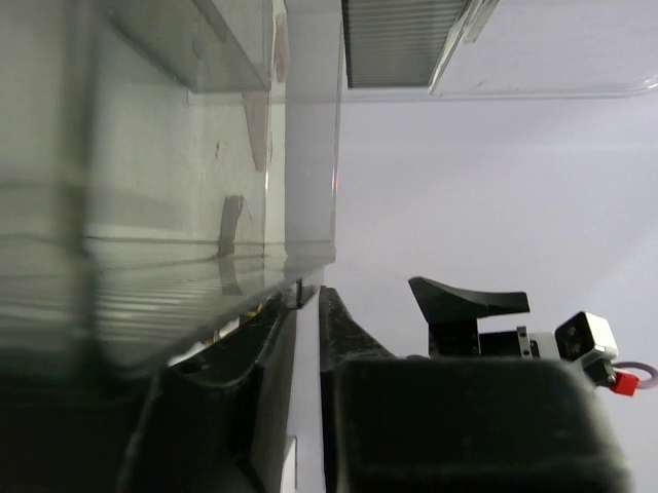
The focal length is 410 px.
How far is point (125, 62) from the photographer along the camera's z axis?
7.75 inches

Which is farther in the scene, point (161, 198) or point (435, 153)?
point (435, 153)

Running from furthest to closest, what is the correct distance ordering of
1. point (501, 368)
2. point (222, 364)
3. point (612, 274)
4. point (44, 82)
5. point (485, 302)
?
point (612, 274) → point (485, 302) → point (44, 82) → point (222, 364) → point (501, 368)

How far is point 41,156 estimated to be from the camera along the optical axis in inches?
5.72

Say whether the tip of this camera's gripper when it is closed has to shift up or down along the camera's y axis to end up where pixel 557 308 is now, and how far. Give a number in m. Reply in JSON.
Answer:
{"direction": "down", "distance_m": 0.080}

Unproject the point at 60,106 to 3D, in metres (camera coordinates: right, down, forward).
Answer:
(-0.101, -0.056, 0.154)

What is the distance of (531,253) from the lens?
669 mm

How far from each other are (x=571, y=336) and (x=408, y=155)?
41.1 cm

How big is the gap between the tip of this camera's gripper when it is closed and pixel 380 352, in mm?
69

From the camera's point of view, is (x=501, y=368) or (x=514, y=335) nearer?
(x=501, y=368)

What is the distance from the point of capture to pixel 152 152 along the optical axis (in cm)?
22.3

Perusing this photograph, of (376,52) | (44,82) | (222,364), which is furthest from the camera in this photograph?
(376,52)

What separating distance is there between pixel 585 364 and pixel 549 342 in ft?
0.180

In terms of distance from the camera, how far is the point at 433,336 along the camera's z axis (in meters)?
0.409

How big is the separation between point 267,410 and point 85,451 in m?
0.058

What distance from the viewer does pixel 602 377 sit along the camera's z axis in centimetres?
32.8

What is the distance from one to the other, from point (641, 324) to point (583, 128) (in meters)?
0.334

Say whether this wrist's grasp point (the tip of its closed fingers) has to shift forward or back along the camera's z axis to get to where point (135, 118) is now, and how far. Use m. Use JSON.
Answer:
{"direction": "forward", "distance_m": 0.056}

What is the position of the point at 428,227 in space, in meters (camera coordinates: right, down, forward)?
(0.181, -0.039, 0.684)

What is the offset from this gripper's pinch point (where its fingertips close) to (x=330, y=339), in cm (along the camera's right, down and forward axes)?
(0.7, 0.4, -5.8)

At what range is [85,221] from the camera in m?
0.168

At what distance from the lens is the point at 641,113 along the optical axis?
25.74 inches

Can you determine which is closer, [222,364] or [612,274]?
[222,364]

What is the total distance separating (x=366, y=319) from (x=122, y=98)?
561 millimetres

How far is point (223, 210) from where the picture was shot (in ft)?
1.079

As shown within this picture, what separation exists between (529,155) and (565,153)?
0.191 feet

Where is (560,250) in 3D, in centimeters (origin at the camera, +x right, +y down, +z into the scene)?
(39.8, 0.0, 66.5)
